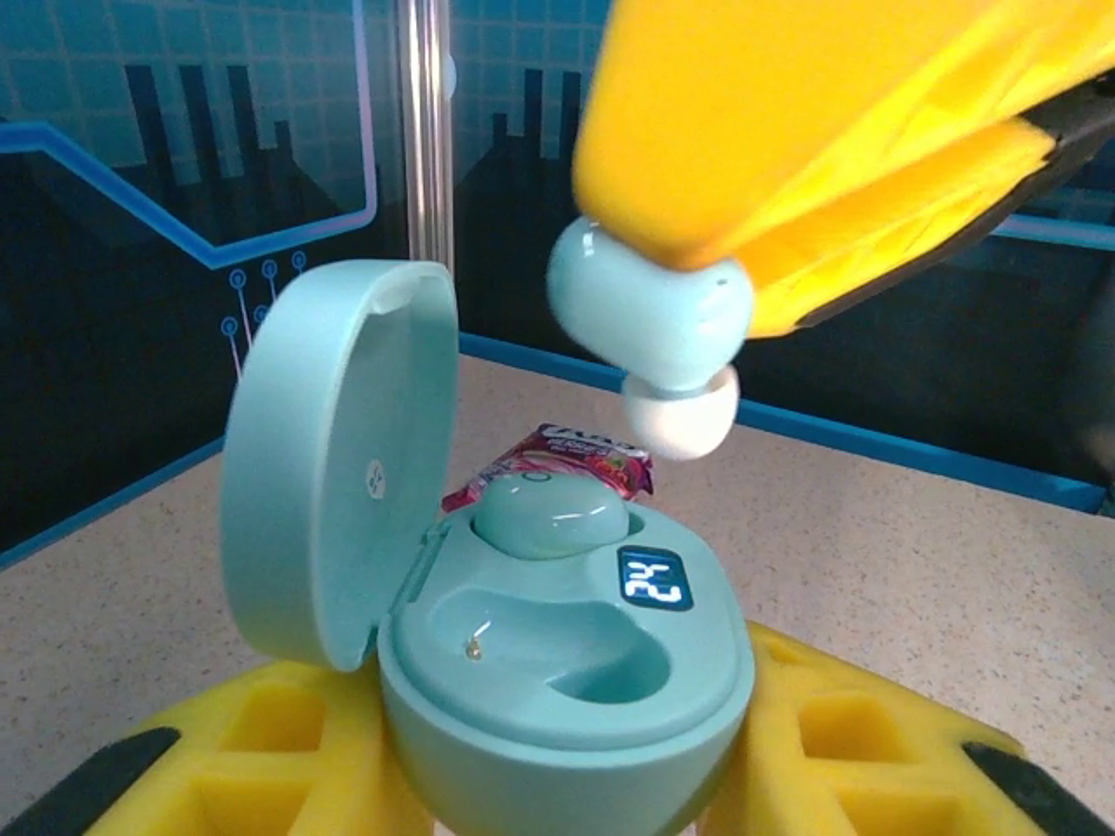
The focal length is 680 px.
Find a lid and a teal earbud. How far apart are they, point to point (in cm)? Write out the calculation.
Lid: pixel (323, 401), depth ≈ 5.1 cm
Teal earbud: pixel (532, 514), depth ≈ 8.4 cm
Gap across the image ≈ 2.0 cm
Depth gap = 8.4 − 5.1 = 3.3 cm
Distance = √(gap across the image² + depth gap²) = √(2.0² + 3.3²) = 3.9 cm
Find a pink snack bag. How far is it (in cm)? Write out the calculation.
Pixel: (554, 448)
Opposite edges: (482, 468), (651, 457)
Size in the image = √((651 − 482)² + (468 − 457)²) = 169 px
True size ≈ 13.0 cm
Distance from the camera = focal length × true size ÷ size in the image = 680 × 13.0 ÷ 169 = 52.3 cm
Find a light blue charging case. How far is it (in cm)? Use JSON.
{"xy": [532, 688], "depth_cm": 5.8}
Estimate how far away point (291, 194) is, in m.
0.635
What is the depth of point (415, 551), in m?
0.085
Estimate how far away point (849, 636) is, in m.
0.427
